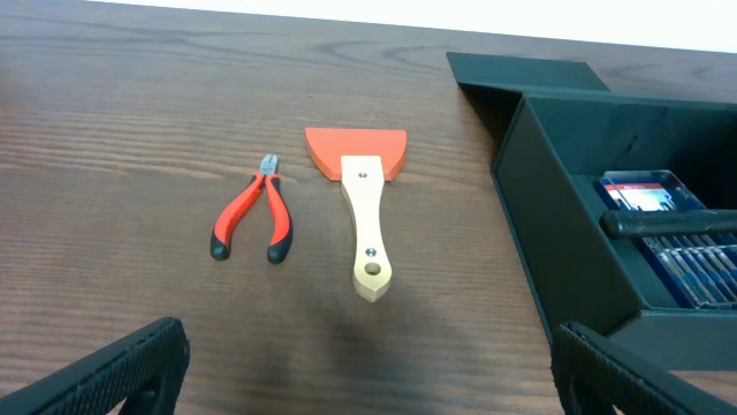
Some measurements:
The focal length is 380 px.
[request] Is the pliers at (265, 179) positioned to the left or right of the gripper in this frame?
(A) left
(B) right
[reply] A
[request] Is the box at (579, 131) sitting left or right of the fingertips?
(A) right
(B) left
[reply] A
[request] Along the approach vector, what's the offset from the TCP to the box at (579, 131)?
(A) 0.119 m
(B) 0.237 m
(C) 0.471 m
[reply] B
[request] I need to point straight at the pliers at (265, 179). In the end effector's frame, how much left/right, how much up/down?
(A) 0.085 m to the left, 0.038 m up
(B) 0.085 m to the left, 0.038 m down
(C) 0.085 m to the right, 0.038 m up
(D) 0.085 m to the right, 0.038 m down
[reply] B
